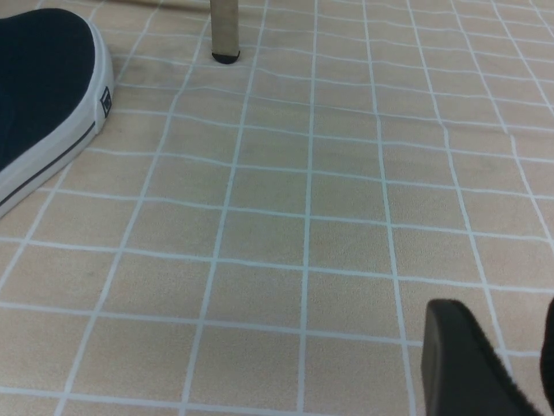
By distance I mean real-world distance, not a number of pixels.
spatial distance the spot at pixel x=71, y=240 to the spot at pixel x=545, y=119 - 0.35 m
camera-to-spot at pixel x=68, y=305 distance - 0.26 m
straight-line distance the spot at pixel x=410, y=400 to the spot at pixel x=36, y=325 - 0.18 m
